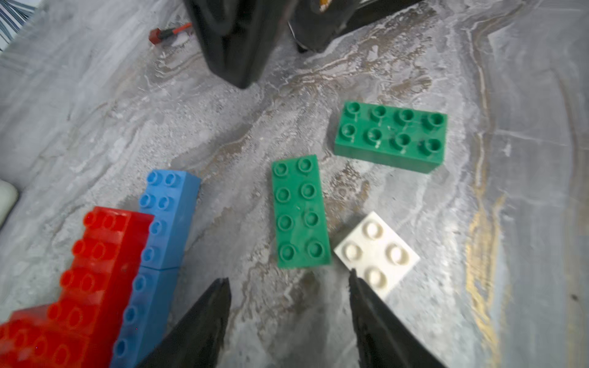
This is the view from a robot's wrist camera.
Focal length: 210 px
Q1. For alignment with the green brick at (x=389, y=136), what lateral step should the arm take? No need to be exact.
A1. Right: 0.06 meters.

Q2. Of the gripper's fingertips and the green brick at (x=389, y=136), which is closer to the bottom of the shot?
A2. The gripper's fingertips.

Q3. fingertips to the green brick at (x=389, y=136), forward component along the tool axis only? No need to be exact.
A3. 0.06 meters.

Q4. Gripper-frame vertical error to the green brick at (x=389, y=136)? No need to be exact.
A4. Up: 0.05 meters.

